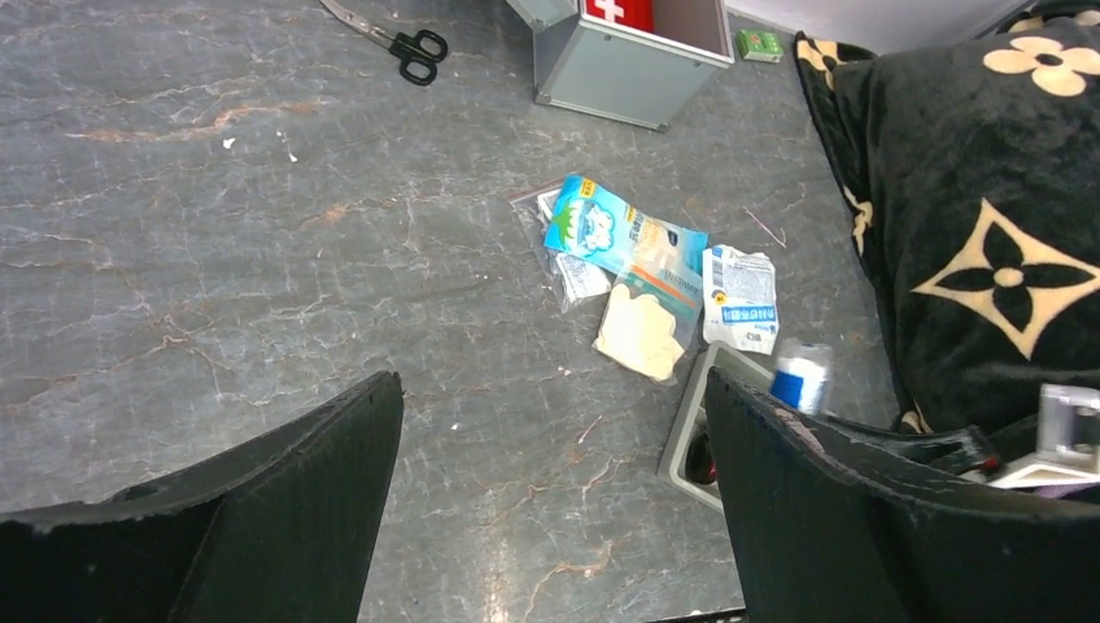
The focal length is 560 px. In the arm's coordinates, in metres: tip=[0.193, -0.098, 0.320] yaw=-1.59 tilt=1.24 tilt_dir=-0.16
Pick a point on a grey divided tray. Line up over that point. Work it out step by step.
Grey divided tray: pixel (685, 425)
Where the gripper would land: (397, 461)
Gap right in the picture ≈ 0.238 m
Gap up in the picture ≈ 0.034 m
Picture right, in the arm's axes = (cos(yaw), sin(yaw)) = (cos(-1.59), sin(-1.59)) = (-0.019, -1.000)
Picture up, in the arm's axes = (-sin(yaw), cos(yaw)) = (1.000, -0.019)
Move = gap right × picture right + gap up × picture up = 0.238 × (-0.019, -1.000) + 0.034 × (1.000, -0.019) = (0.029, -0.239) m
Goal = tip + move = (0.193, -0.098) + (0.029, -0.239) = (0.222, -0.337) m
Length of the move = √(0.029² + (-0.239)²) = 0.241 m
Already lined up (within 0.02 m)? 0.241 ≥ 0.02, so no
